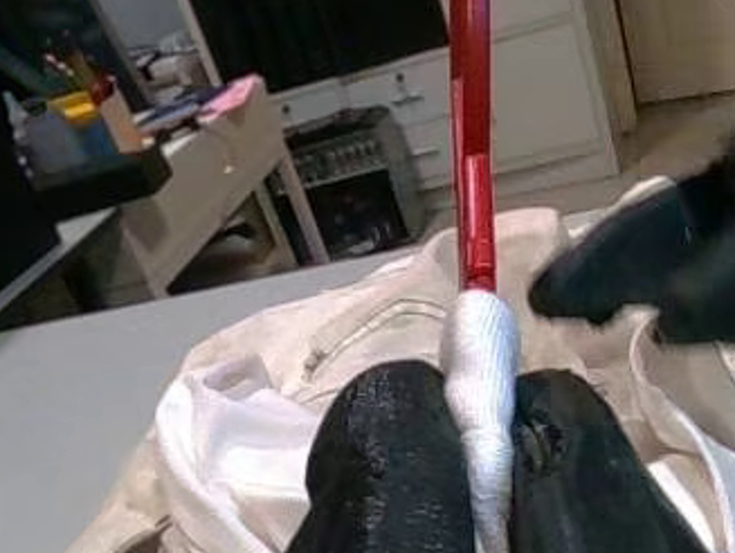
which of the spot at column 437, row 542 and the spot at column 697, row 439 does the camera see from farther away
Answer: The spot at column 697, row 439.
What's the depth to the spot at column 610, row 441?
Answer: Roughly 7.7 centimetres.
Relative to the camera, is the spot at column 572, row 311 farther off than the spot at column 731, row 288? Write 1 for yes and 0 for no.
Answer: 1
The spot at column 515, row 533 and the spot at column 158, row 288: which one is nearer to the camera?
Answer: The spot at column 515, row 533.
